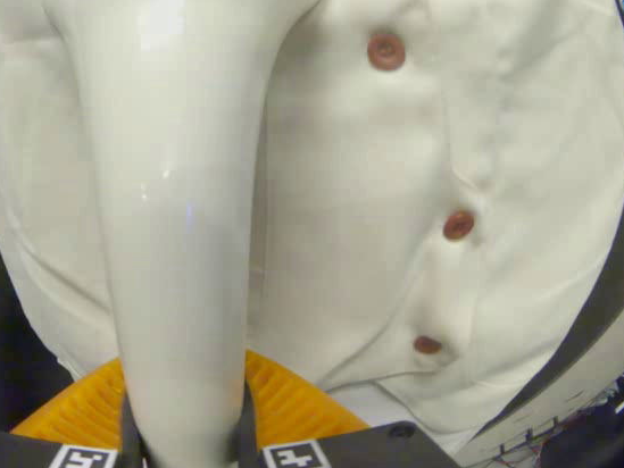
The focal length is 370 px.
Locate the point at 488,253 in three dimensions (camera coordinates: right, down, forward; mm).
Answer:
(98, 14, 187)

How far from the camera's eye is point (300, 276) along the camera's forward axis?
7.02 inches

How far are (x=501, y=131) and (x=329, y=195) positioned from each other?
9.5 centimetres

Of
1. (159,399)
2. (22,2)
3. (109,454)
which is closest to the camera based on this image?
(109,454)

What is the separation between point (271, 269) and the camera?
0.176 meters

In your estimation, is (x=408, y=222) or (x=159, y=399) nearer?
(x=159, y=399)

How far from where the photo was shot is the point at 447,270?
0.613ft

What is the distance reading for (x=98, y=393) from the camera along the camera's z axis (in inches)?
3.63

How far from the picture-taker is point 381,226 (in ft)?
0.546

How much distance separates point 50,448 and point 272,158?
0.140 meters

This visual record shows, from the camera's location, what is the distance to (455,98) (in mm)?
146

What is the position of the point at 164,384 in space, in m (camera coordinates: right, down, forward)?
(-0.036, 0.047, 0.086)

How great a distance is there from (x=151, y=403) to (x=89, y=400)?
22mm

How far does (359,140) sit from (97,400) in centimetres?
14.4

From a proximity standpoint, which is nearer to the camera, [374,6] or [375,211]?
[374,6]

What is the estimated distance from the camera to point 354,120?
0.145 meters

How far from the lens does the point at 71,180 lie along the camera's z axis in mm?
161
